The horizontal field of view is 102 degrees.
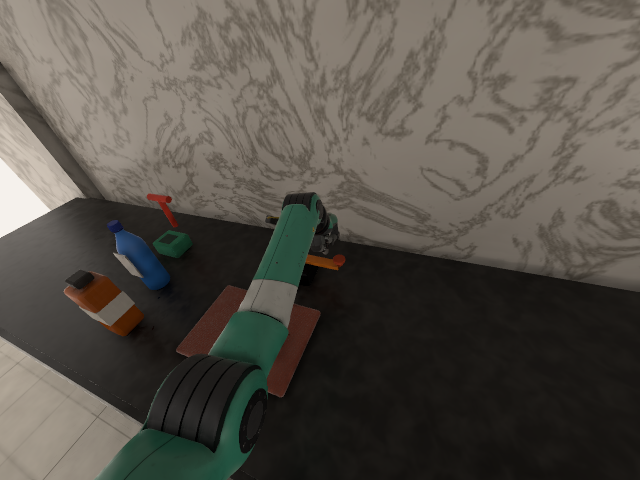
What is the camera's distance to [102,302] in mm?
706

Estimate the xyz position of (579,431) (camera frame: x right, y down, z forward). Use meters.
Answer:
(0.494, 0.365, 0.499)

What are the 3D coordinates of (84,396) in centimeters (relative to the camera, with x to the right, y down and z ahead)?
(-141.7, 94.2, 157.7)

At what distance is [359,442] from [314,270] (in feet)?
1.519

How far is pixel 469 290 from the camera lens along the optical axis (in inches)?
30.00

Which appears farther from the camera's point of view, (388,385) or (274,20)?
(274,20)

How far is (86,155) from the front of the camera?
4.593 feet

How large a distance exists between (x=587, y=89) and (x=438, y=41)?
31.4 centimetres

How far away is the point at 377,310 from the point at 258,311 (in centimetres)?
46.6

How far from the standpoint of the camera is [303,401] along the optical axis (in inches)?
23.47

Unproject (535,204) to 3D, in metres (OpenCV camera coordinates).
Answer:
(0.584, -0.096, 0.710)

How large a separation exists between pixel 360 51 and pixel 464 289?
2.285 feet

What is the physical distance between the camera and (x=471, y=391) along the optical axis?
1.872 ft

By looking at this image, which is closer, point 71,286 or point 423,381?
point 423,381

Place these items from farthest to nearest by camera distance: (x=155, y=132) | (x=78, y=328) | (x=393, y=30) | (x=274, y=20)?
1. (x=155, y=132)
2. (x=78, y=328)
3. (x=274, y=20)
4. (x=393, y=30)

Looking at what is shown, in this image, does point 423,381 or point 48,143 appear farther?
point 48,143

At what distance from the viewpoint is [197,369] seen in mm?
282

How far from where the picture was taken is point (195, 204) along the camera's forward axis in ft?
4.300

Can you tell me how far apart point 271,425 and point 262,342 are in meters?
0.360

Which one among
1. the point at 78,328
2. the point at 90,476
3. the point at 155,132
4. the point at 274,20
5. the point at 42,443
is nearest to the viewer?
the point at 274,20

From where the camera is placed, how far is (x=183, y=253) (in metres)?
1.054

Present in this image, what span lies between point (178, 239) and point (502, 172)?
1.103 meters

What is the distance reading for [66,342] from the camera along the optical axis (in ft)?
2.618
